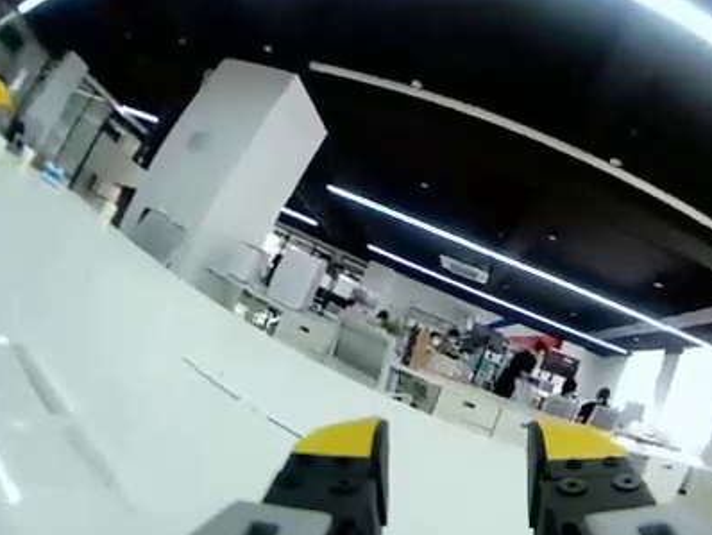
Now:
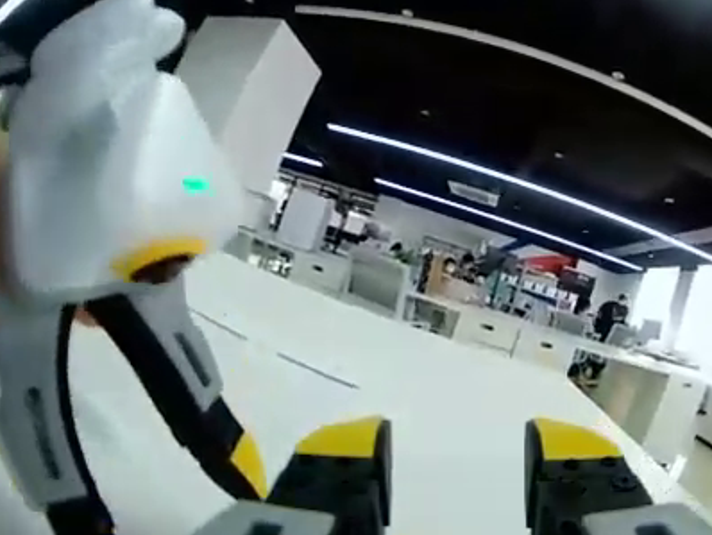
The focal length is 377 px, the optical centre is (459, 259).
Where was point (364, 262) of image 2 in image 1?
[350, 327]
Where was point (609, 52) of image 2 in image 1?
[607, 139]
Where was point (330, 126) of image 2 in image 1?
[329, 187]
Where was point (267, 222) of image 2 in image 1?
[259, 276]
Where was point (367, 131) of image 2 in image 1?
[365, 196]
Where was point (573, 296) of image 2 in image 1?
[556, 377]
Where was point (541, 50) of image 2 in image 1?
[542, 133]
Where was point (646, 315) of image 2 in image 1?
[629, 398]
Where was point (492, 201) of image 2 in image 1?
[482, 278]
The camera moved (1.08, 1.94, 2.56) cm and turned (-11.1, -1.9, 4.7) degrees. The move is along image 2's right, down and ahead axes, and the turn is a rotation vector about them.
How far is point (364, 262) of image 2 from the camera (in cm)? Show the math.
Match in image 1: (350, 327)
Lens distortion: small
Corrected for the turn = (350, 327) rotated by (11.1, 1.9, -4.7) degrees = (368, 261)
Disparity in x = 368 − 364 = 4 px, too small to triangulate
Depth ≈ 226.1 cm
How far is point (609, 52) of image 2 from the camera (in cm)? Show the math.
Match in image 1: (607, 139)
Lens distortion: too large to triangulate
Depth ≈ 232.7 cm
